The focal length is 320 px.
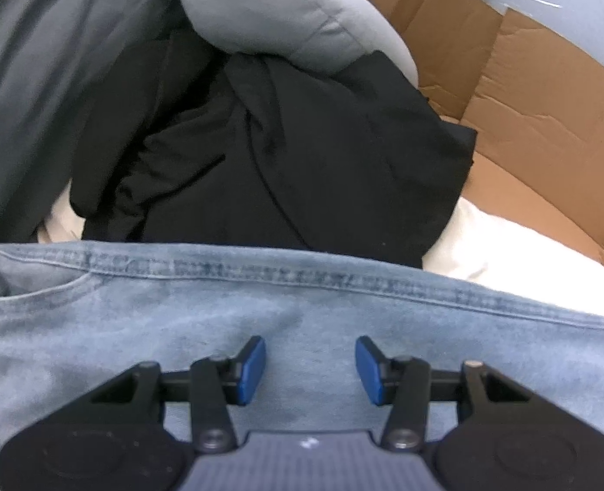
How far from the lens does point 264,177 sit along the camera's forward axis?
0.655ft

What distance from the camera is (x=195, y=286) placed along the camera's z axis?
0.628 feet

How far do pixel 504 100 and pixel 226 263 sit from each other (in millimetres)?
382

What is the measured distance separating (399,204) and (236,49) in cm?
17.5

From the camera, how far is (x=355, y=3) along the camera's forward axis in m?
0.18

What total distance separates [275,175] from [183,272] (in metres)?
0.08

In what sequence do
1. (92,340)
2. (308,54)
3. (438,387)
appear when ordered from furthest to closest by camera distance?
(308,54), (92,340), (438,387)

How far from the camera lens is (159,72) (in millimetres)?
215

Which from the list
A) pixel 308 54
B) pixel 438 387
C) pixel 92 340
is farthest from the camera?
pixel 308 54

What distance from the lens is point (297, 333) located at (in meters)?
0.18

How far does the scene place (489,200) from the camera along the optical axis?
40.4 cm

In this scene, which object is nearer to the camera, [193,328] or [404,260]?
[193,328]

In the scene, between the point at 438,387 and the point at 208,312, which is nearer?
the point at 438,387

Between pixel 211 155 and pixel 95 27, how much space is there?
0.531 ft

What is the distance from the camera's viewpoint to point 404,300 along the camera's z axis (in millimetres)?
196

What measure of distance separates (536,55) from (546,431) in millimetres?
405

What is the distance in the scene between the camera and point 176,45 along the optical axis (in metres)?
0.22

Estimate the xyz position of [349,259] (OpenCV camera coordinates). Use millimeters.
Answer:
(28, 8, 190)

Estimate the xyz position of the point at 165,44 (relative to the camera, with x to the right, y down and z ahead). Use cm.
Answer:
(-11.7, -17.1, 21.7)

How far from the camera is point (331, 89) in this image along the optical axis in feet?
0.70

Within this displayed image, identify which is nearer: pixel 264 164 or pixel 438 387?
pixel 438 387

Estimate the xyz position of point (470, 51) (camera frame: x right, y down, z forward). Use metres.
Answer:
(0.204, -0.245, 0.307)

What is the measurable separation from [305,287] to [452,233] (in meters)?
0.17
